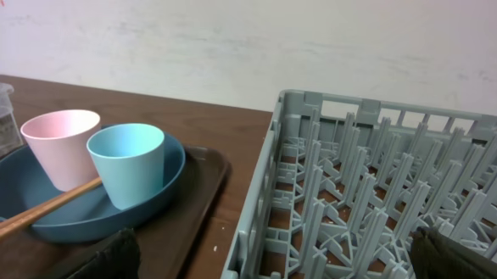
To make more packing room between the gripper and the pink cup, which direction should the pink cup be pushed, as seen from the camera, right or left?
left
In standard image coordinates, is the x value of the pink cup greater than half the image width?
no
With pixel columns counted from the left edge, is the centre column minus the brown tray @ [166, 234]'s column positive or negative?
positive
